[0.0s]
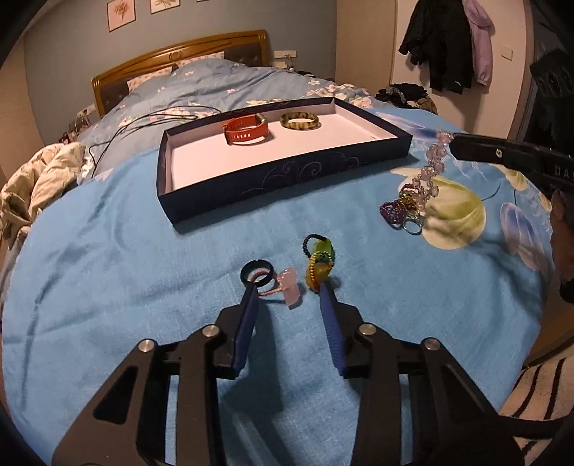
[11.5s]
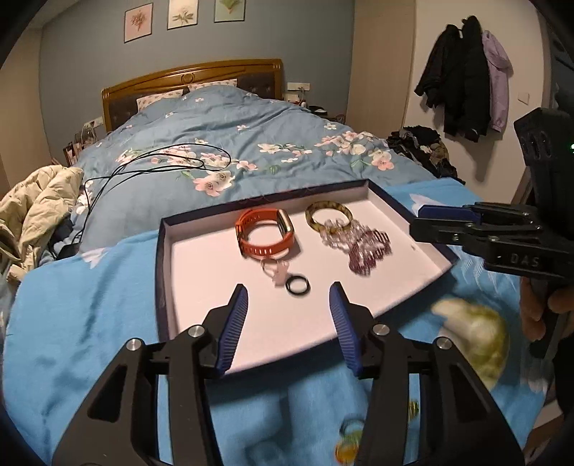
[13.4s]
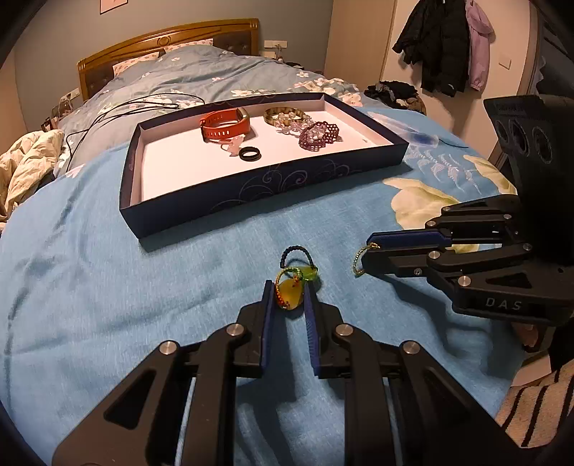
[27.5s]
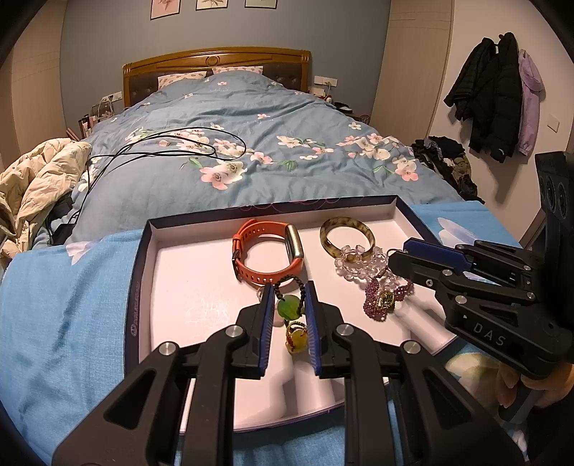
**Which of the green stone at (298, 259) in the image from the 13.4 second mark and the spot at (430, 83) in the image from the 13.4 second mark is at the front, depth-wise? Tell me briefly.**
It's the green stone at (298, 259) in the image from the 13.4 second mark.

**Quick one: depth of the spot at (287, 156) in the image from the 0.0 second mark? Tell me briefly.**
24.7 centimeters or so.

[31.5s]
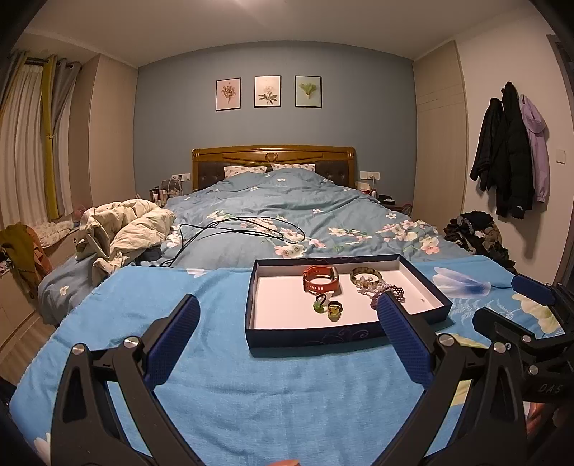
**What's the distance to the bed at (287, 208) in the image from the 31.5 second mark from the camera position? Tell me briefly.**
123.5 centimeters.

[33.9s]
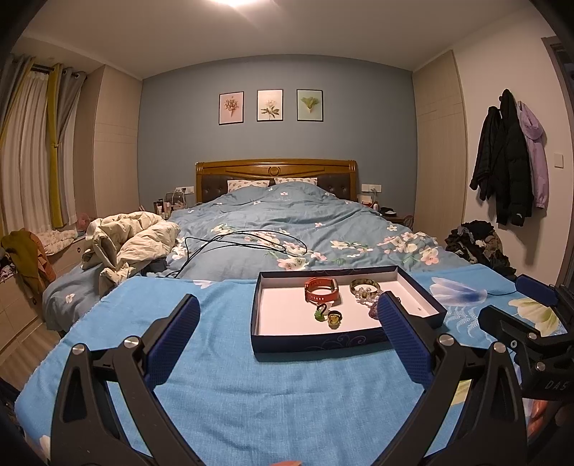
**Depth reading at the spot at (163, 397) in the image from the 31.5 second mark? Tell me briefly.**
It's about 15.0 centimeters away.

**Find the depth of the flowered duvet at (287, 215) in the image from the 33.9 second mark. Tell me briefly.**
It's 128.5 centimeters away.

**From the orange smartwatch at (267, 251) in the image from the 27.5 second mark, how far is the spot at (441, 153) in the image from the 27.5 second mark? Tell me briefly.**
Approximately 158.9 centimeters.

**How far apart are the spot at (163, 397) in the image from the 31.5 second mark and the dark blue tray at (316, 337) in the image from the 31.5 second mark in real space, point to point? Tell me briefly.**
Best guess: 18.9 centimeters.

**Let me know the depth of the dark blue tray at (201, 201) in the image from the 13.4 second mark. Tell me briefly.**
15.1 centimeters, roughly.

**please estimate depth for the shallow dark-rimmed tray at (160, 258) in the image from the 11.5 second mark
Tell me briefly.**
Roughly 18.9 centimeters.

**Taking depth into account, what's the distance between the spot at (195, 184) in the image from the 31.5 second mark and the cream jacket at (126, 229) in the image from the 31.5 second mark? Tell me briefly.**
~179.5 centimeters

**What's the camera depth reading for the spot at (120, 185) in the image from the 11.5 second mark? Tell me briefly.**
I'd estimate 41.1 centimeters.

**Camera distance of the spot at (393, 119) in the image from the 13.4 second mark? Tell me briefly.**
That's 36.4 centimeters.

